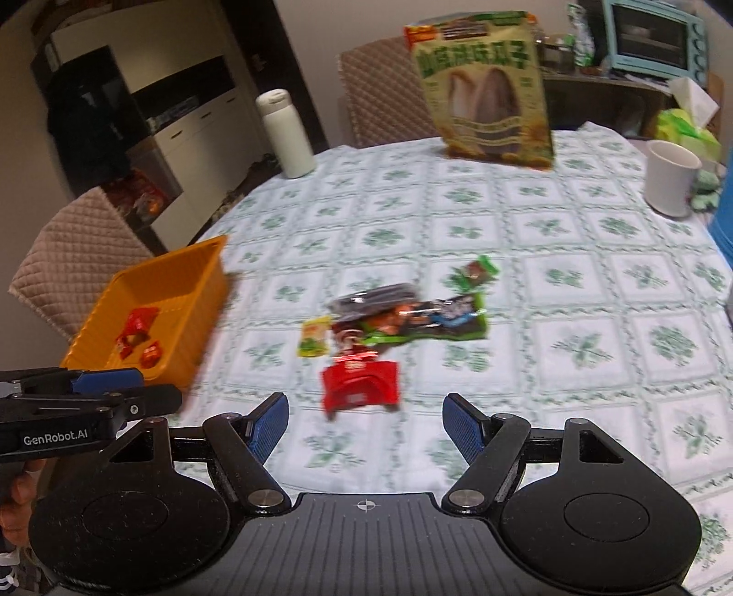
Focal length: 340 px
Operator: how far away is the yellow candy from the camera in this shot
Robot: 32.5cm.
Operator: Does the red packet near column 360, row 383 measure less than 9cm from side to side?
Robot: Yes.
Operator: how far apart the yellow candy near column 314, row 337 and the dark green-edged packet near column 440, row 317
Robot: 12.0cm.
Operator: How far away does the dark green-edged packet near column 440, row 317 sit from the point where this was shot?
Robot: 29.0cm.
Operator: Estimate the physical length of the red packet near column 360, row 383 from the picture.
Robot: 6.2cm.
